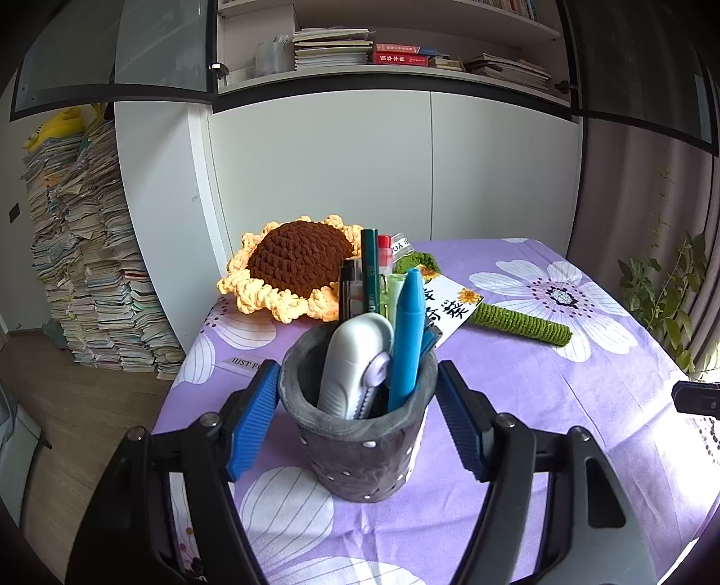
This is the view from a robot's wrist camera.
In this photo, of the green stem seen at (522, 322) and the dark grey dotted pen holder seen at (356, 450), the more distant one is the green stem.
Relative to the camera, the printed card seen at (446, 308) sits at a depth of twenty-seven centimetres.
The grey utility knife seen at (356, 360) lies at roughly ten centimetres from the camera.
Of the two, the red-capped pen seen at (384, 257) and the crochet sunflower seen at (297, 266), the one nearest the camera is the red-capped pen.
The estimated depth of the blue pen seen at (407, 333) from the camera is nine centimetres.
